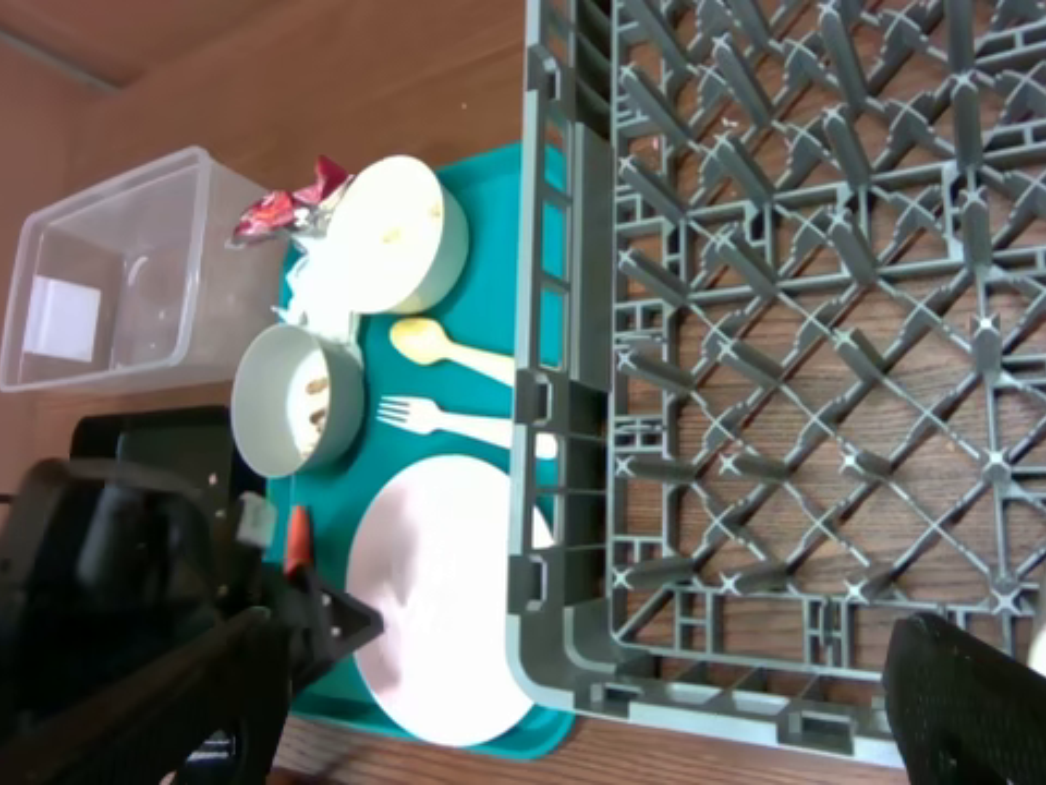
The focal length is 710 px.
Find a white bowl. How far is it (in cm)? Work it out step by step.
Pixel: (290, 360)
Edge pixels: (297, 328), (297, 469)
Size in pixels = 469 − 328 = 141 px
True size ≈ 11.4 cm
Distance = focal length × true size / size in pixels = 710 × 11.4 / 141 = 57.4 cm
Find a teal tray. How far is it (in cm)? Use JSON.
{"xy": [338, 489], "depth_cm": 56.1}
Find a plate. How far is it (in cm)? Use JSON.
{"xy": [426, 574], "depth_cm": 49.8}
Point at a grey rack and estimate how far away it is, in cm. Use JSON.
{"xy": [731, 219], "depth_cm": 41.9}
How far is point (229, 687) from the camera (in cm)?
8.0
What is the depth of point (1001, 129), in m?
0.35
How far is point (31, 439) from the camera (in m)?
0.85
